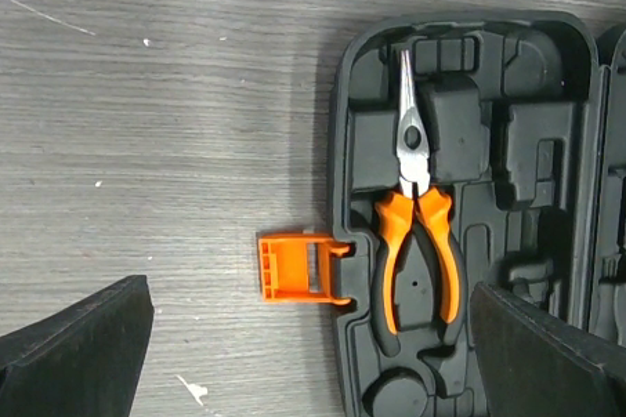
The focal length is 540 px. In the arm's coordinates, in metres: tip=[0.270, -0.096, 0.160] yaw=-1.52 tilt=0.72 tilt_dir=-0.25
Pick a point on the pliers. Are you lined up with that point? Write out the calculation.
Pliers: pixel (418, 196)
Going straight down, the gripper lands at: (239, 207)
Error right in the image ≈ 0.090 m
Error up in the image ≈ 0.007 m
Image right, in the arm's axes = (cos(yaw), sin(yaw)) = (cos(-1.52), sin(-1.52)) = (0.051, -0.999)
Image up, in the arm's axes = (-sin(yaw), cos(yaw)) = (0.999, 0.051)
Move = error right × image right + error up × image up = 0.090 × (0.051, -0.999) + 0.007 × (0.999, 0.051) = (0.012, -0.090) m
Target = tip + move = (0.270, -0.096) + (0.012, -0.090) = (0.282, -0.186) m
Distance to move = √(0.012² + (-0.090)²) = 0.091 m
Lined up (within 0.02 m)? 0.091 ≥ 0.02, so no
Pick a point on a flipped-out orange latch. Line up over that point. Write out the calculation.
Flipped-out orange latch: pixel (285, 269)
Going straight down, the gripper lands at: (239, 207)
Error right in the image ≈ 0.023 m
Error up in the image ≈ -0.034 m
Image right, in the arm's axes = (cos(yaw), sin(yaw)) = (cos(-1.52), sin(-1.52)) = (0.051, -0.999)
Image up, in the arm's axes = (-sin(yaw), cos(yaw)) = (0.999, 0.051)
Move = error right × image right + error up × image up = 0.023 × (0.051, -0.999) + (-0.034) × (0.999, 0.051) = (-0.033, -0.025) m
Target = tip + move = (0.270, -0.096) + (-0.033, -0.025) = (0.237, -0.121) m
Distance to move = √((-0.033)² + (-0.025)²) = 0.041 m
Lined up already (within 0.02 m)? 0.041 ≥ 0.02, so no
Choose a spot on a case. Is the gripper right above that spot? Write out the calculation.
Case: pixel (596, 163)
Going straight down, the gripper lands at: (239, 207)
Error right in the image ≈ 0.193 m
Error up in the image ≈ 0.025 m
Image right, in the arm's axes = (cos(yaw), sin(yaw)) = (cos(-1.52), sin(-1.52)) = (0.051, -0.999)
Image up, in the arm's axes = (-sin(yaw), cos(yaw)) = (0.999, 0.051)
Move = error right × image right + error up × image up = 0.193 × (0.051, -0.999) + 0.025 × (0.999, 0.051) = (0.035, -0.192) m
Target = tip + move = (0.270, -0.096) + (0.035, -0.192) = (0.305, -0.288) m
Distance to move = √(0.035² + (-0.192)²) = 0.195 m
Lined up (within 0.02 m)? 0.195 ≥ 0.02, so no
